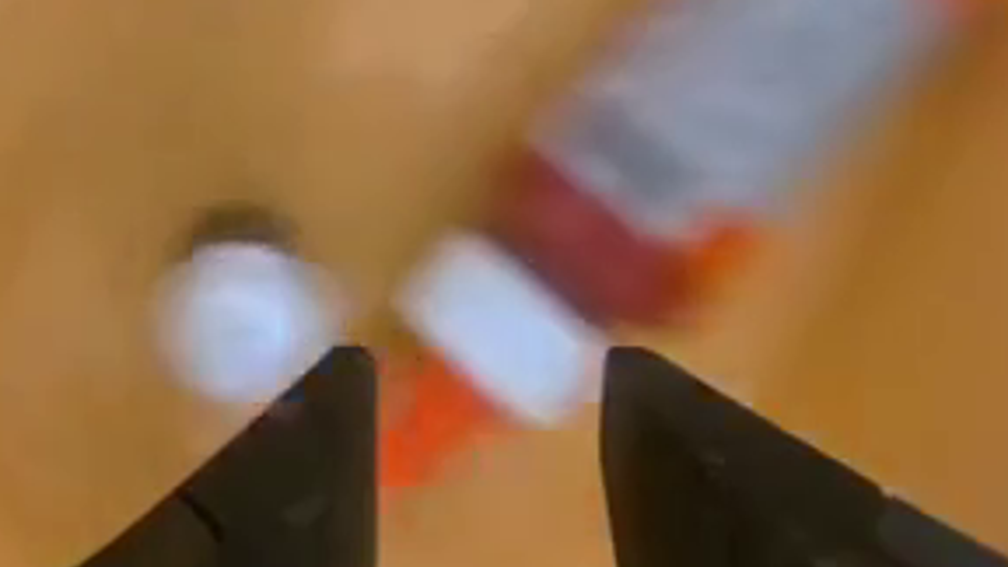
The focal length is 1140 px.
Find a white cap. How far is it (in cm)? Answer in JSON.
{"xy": [488, 313], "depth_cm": 15.0}
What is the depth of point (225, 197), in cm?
16.5
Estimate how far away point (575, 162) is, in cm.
14.6
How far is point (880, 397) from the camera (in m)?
0.17
